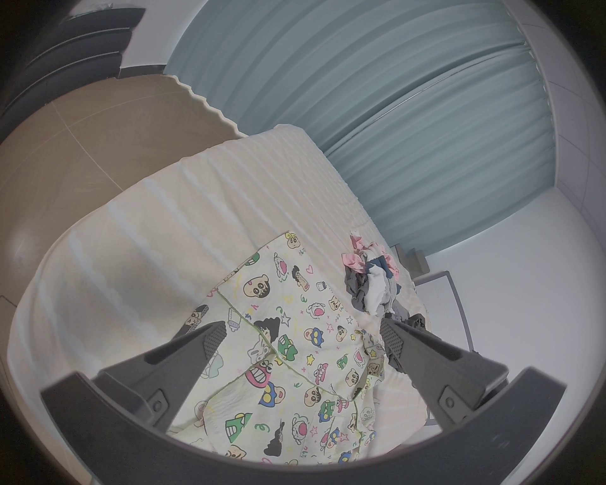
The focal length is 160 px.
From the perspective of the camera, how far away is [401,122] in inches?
35.49

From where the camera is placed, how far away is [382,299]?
1.876 feet

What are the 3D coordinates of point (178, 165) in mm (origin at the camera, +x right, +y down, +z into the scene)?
(-246, -153, 260)

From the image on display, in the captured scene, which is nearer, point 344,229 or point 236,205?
point 236,205

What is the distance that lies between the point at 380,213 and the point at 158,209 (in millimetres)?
1639

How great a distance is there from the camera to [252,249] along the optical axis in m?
0.31

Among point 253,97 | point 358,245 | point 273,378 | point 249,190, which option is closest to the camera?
point 273,378

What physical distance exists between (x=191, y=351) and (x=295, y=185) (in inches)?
21.71

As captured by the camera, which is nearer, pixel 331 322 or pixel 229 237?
pixel 229 237

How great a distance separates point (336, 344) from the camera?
0.35 m

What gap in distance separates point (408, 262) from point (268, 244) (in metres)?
2.04

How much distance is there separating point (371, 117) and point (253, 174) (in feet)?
3.45

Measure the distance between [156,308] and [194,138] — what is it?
1107 mm

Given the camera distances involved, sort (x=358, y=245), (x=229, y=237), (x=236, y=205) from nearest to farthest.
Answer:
(x=229, y=237) < (x=236, y=205) < (x=358, y=245)

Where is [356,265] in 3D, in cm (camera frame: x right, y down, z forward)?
(19.4, 8.4, 56.7)

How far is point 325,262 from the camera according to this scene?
483 mm

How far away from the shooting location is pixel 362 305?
0.54m

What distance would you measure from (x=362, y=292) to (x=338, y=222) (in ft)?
1.03

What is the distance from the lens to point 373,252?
2.137 ft

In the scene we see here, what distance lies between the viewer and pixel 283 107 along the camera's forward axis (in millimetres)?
993

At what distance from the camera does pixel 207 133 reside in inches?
35.86

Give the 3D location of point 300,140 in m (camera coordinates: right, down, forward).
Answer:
(-0.006, -0.567, 0.827)

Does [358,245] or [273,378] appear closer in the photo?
[273,378]
